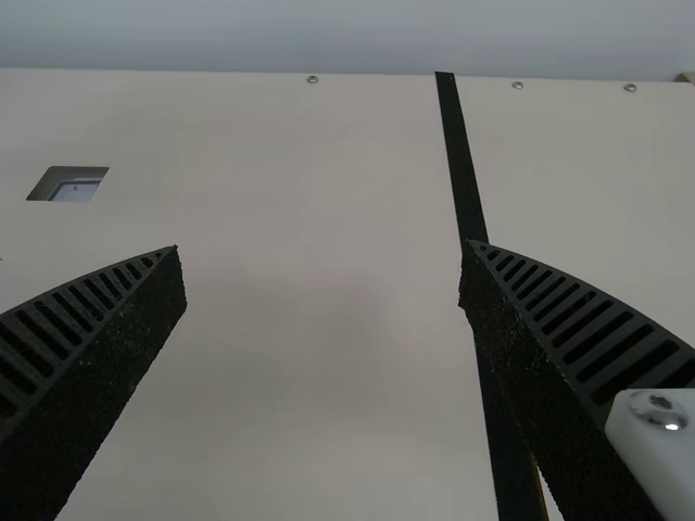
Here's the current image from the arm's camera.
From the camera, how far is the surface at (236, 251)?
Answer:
roughly 361 millimetres
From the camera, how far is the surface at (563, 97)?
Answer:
roughly 503 millimetres
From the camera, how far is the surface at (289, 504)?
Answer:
roughly 243 millimetres
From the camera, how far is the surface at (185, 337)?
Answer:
roughly 310 millimetres
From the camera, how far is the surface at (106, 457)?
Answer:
roughly 260 millimetres
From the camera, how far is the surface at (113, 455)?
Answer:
roughly 260 millimetres
